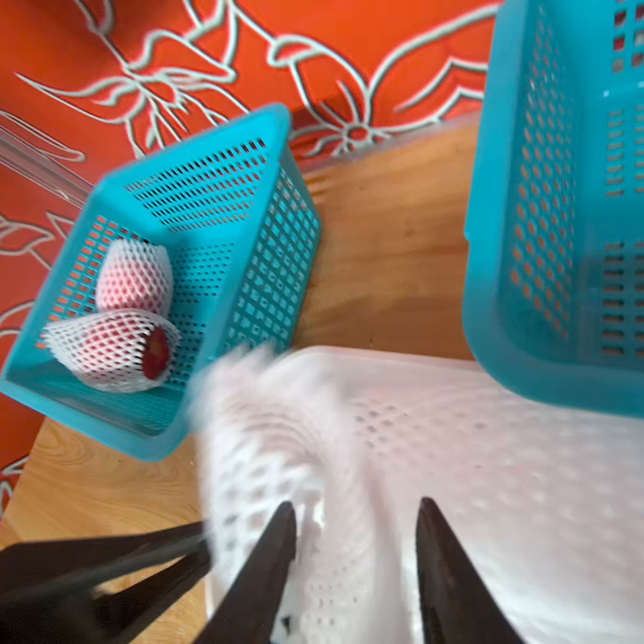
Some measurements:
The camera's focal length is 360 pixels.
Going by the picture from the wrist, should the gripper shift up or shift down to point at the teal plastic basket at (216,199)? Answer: Up.
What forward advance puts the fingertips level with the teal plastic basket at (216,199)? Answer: 35.8 cm.
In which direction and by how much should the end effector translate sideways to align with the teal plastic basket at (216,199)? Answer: Left by 16.4 cm.
